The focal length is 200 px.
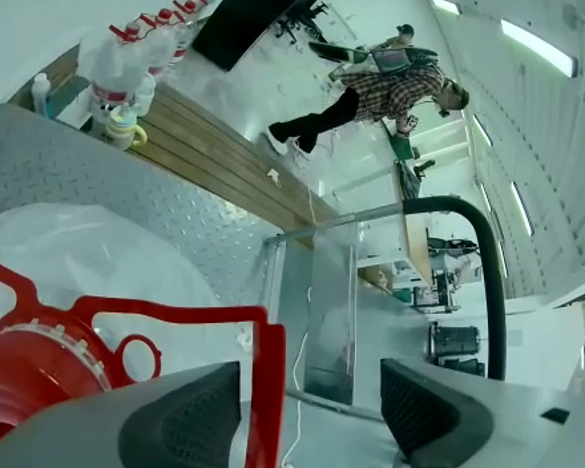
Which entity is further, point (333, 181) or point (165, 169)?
point (333, 181)

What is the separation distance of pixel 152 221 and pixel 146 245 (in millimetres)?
67

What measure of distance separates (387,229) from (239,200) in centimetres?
270.6

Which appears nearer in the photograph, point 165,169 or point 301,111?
point 165,169

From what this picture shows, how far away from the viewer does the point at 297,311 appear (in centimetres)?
101.5

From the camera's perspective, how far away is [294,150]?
1.906 metres

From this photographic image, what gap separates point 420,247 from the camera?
1703mm

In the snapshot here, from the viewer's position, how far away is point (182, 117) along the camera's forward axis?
1.036 meters

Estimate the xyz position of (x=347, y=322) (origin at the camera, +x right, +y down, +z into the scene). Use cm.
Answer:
(12.8, 20.4, 42.5)

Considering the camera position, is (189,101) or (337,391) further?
(189,101)

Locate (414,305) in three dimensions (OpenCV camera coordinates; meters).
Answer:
(1.946, 1.094, 2.732)

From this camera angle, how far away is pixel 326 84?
3.127m

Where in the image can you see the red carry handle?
(269, 394)

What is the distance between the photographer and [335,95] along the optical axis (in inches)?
129.30

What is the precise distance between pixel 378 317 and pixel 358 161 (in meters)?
2.362

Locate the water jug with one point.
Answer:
[89,247]

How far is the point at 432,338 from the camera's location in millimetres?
3140

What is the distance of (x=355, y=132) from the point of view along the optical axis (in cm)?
339.2

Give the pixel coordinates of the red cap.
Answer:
[1, 388]

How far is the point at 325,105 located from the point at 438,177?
226.83 inches
